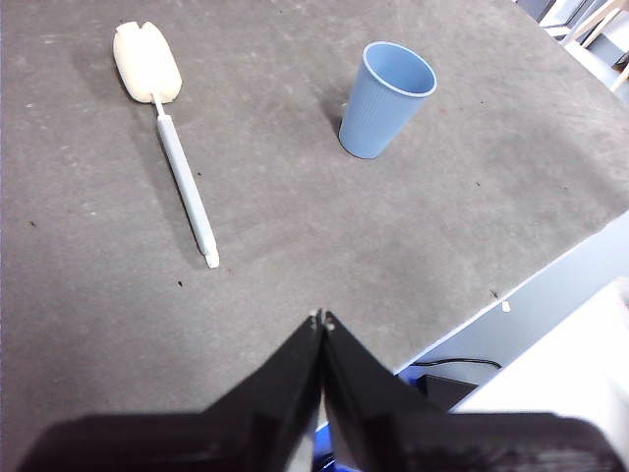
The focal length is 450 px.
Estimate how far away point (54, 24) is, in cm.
48.8
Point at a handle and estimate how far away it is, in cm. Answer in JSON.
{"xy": [191, 197], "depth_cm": 39.5}
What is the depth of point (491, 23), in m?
0.861
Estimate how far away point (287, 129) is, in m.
0.517
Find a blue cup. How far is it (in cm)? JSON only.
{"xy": [385, 90], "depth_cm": 43.4}
